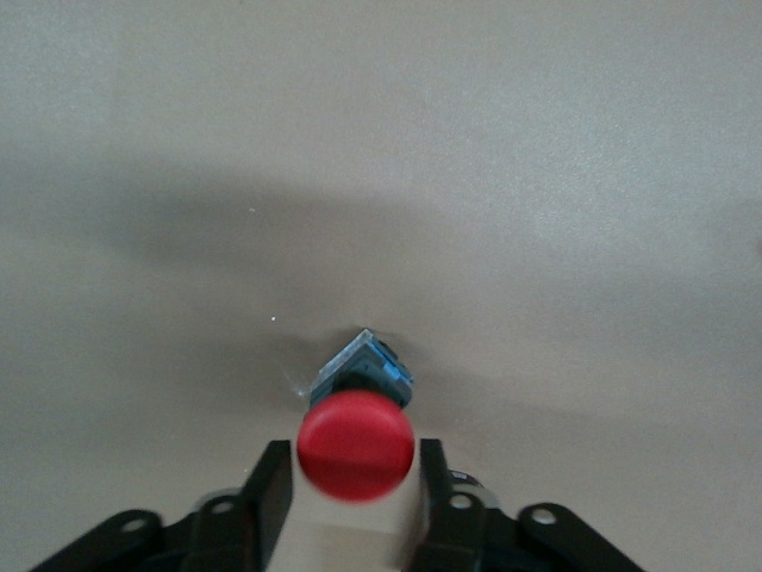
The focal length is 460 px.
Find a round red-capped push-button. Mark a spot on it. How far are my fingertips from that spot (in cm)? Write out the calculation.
Where the fingertips would meet: pixel (355, 465), depth ≈ 16.4 cm
Round red-capped push-button: pixel (355, 443), depth ≈ 14.5 cm
Ahead = object depth − fingertip depth = 14.5 − 16.4 = -1.9 cm
Right of the fingertips ≈ 0.1 cm
Down from the fingertips ≈ -1.4 cm
Straight-line distance = √(ahead² + right² + down²) = √((-1.9)² + 0.1² + (-1.4)²) = 2.4 cm
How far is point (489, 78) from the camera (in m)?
0.197
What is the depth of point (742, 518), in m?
0.247
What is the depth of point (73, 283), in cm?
21.6
